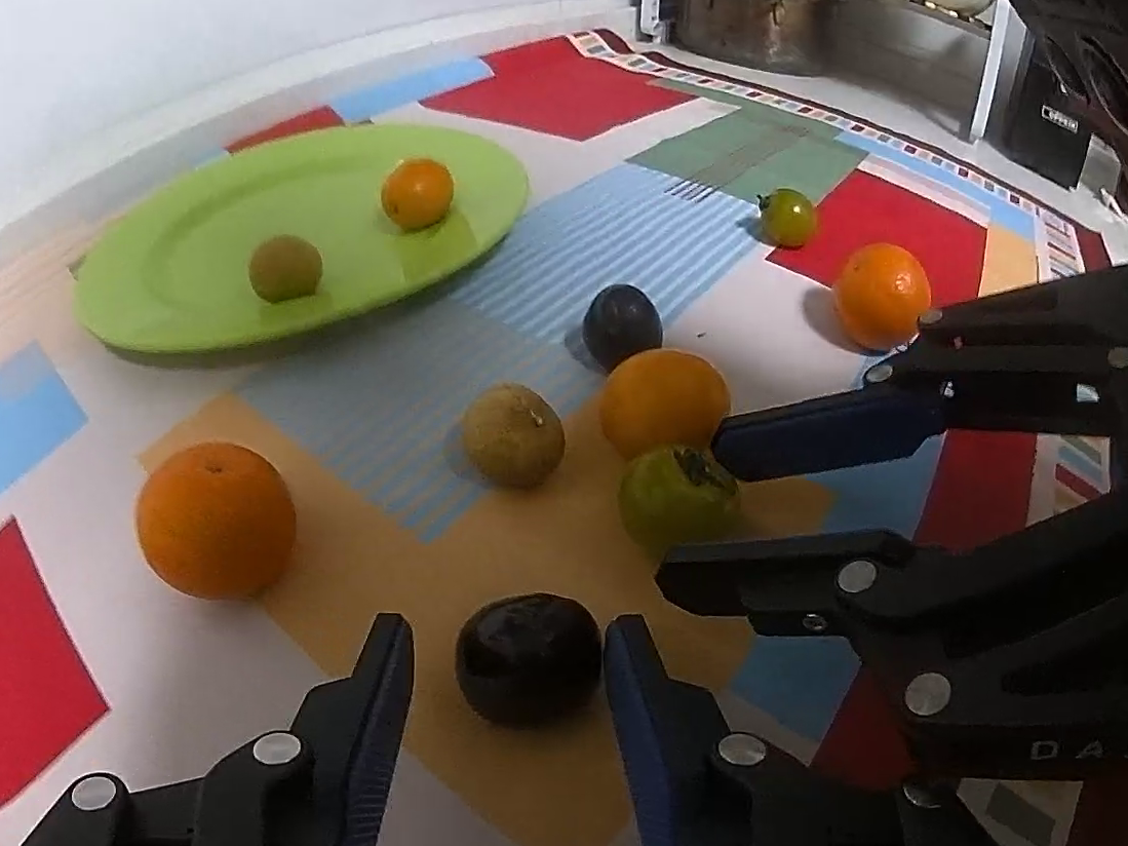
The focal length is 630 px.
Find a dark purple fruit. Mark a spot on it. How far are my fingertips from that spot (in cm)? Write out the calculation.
Where the fingertips would meet: pixel (507, 635), depth ≈ 13.1 cm
Dark purple fruit: pixel (529, 656), depth ≈ 11.4 cm
Forward = object depth - fingertip depth = 11.4 - 13.1 = -1.7 cm
Right of the fingertips ≈ 0.4 cm
Down from the fingertips ≈ 0.0 cm
Distance = sqrt(forward^2 + right^2 + down^2) = sqrt((-1.7)^2 + 0.4^2 + 0.0^2) = 1.7 cm
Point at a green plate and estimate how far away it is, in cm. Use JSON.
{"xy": [164, 281], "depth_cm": 24.4}
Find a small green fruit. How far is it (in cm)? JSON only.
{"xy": [785, 212], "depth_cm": 24.5}
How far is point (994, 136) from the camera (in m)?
0.47
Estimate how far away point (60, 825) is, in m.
0.06
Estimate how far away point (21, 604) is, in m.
0.15
